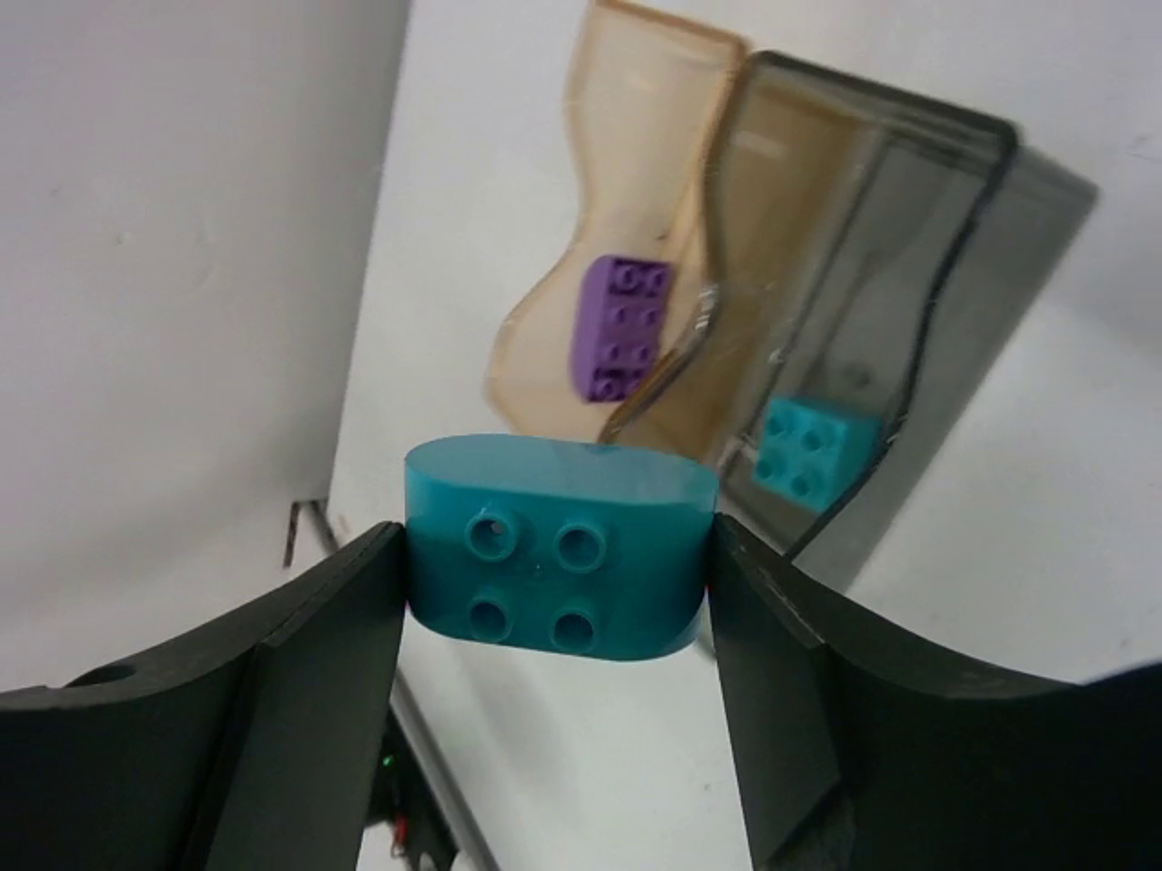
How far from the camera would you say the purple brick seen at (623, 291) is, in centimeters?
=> 29.6 cm
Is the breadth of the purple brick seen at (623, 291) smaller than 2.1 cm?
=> no
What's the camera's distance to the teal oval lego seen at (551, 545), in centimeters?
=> 12.5 cm
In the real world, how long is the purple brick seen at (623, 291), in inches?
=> 2.4 in
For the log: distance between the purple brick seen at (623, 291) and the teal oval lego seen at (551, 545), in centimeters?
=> 19.1 cm
